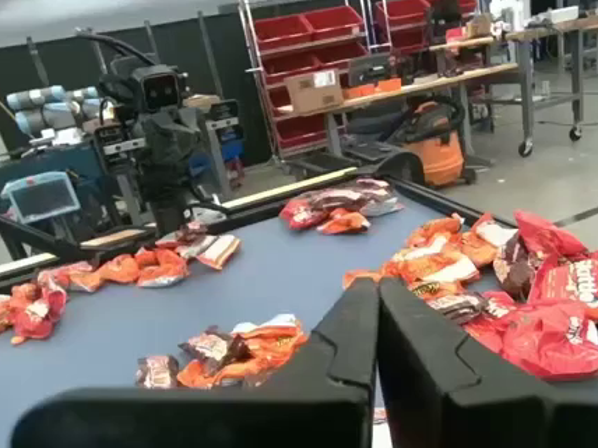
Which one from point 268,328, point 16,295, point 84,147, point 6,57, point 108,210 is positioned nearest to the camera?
point 268,328

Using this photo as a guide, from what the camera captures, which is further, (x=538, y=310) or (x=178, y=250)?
(x=178, y=250)

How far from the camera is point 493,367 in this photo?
0.204ft

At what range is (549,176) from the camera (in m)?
3.031

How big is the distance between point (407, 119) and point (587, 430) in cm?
362.7

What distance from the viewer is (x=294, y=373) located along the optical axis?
62mm

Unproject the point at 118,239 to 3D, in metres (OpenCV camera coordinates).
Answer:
(-0.294, 0.025, 0.765)

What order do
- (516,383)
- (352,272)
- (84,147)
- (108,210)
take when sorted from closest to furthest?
1. (516,383)
2. (352,272)
3. (84,147)
4. (108,210)

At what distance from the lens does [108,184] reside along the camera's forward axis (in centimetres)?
270.6

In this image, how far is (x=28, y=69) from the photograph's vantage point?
368.1cm

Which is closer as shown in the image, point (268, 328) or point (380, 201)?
point (268, 328)

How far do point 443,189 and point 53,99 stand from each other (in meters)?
2.535

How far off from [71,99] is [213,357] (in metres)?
2.713

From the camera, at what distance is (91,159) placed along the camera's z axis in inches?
100.57

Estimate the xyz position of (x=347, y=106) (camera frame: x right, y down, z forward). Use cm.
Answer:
(33.1, -79.4, 303.1)

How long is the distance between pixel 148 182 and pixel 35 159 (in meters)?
2.111

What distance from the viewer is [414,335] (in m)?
0.074

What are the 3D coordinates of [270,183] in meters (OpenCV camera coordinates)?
(-0.214, -0.315, 3.542)

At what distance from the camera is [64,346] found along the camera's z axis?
1.677 ft

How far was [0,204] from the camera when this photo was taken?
8.083 feet

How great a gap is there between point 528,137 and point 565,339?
148.53 inches

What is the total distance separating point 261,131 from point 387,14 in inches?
70.95
